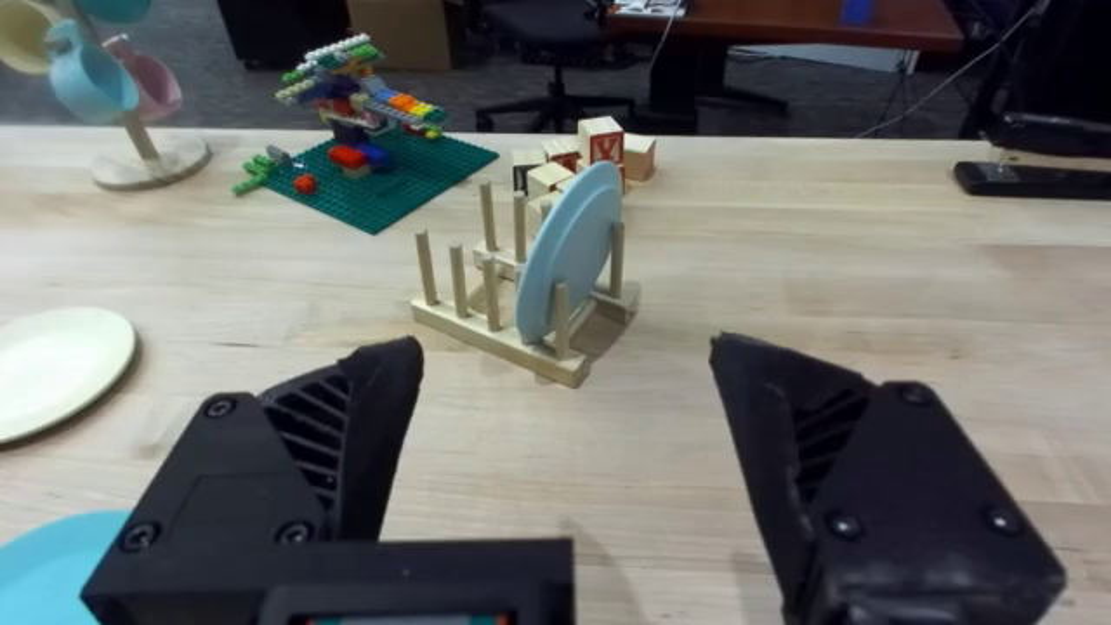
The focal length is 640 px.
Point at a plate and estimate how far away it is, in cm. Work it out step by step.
Position in the image: (568, 254)
Edge pixels: (534, 341), (606, 162)
Apparent size = √((606 − 534)² + (341 − 162)²) = 193 px
Actual size ≈ 10.8 cm
Distance = focal length × actual size / apparent size = 640 × 10.8 / 193 = 35.8 cm
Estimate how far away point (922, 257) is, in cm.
47.6
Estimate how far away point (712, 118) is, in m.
2.554
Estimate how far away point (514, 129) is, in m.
2.576
